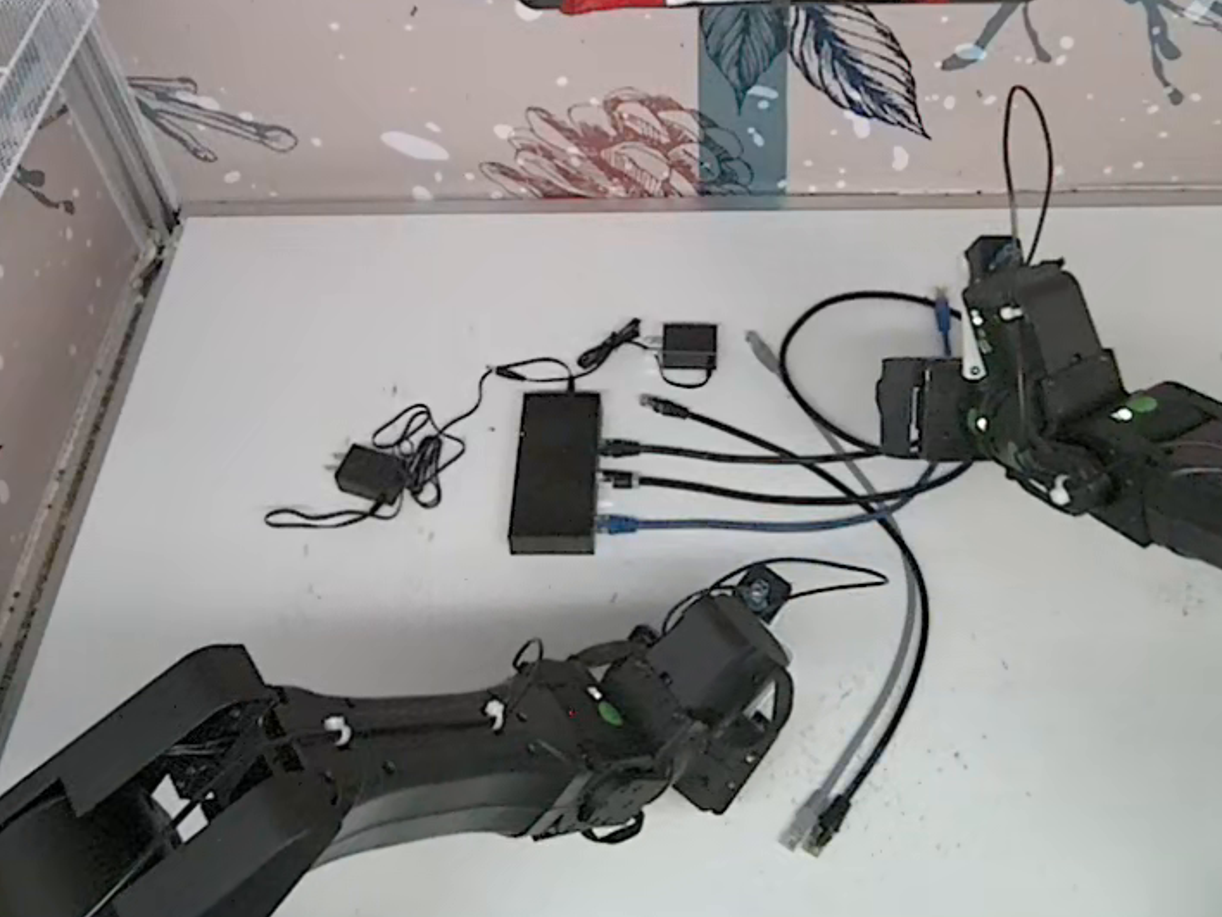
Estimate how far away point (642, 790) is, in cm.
66.1
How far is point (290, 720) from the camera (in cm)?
48.7
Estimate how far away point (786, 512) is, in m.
1.026
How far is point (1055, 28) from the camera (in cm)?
116.2
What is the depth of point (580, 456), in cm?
103.1
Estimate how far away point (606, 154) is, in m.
1.259
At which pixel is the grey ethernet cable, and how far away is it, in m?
(796, 814), 0.857 m
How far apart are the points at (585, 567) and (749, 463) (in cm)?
16.6
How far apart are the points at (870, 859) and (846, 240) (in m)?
0.620
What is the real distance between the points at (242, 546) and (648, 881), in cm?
41.9
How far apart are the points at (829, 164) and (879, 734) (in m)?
0.588
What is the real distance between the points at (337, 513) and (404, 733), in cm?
51.1
